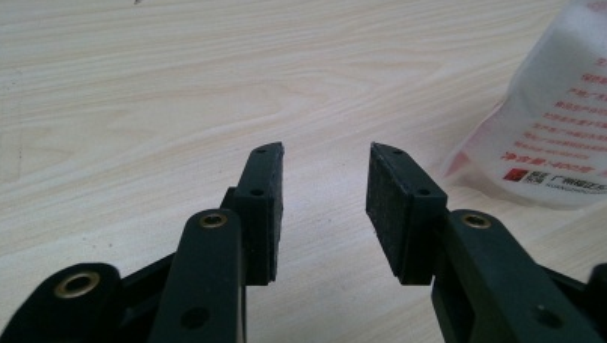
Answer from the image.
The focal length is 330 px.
[request] Range to pixel (476, 238)?
[reply] 6.8cm
[request] How far back from the lens is pixel (286, 259)?
[reply] 14.4cm
[request] For this image, determine the depth of pixel (357, 190).
[reply] 16.8cm
[request] How far off is the pouch seen at (567, 119) from whoever took this picture?
[reply] 11.9cm
[request] which of pixel (97, 45) and pixel (399, 15) does the camera see from farther away
[reply] Pixel (399, 15)
